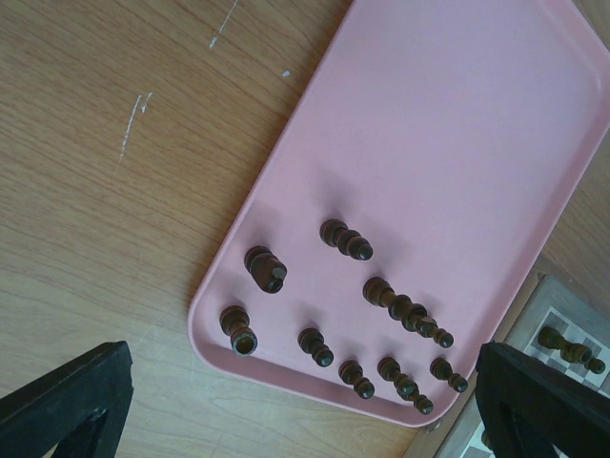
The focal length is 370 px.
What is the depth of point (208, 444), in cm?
23.2
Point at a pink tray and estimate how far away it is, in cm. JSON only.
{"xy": [448, 126], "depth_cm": 24.2}
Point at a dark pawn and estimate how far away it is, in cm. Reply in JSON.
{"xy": [335, 233], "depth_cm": 21.8}
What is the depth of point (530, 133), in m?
0.27
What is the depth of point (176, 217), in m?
0.20
